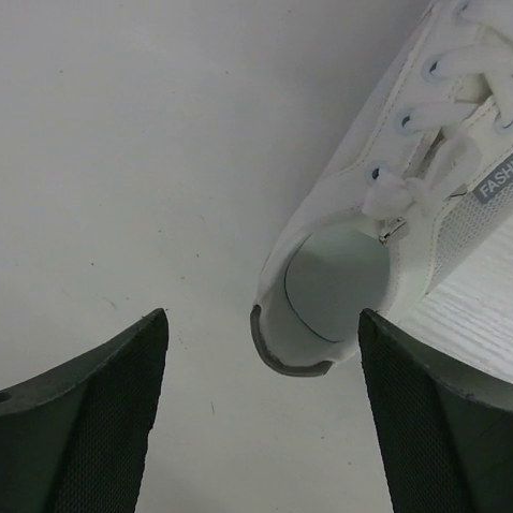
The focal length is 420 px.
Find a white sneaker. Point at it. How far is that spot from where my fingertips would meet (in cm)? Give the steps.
Where the fingertips would meet: at (261, 317), depth ≈ 14.9 cm
White sneaker: at (492, 102), depth ≈ 14.4 cm
Ahead = object depth - fingertip depth = 14.4 - 14.9 = -0.5 cm
Right of the fingertips ≈ 8.0 cm
Down from the fingertips ≈ -7.5 cm
Total distance = √(ahead² + right² + down²) = √((-0.5)² + 8.0² + (-7.5)²) = 11.0 cm
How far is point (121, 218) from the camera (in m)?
0.312
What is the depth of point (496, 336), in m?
0.229
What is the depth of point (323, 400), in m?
0.293
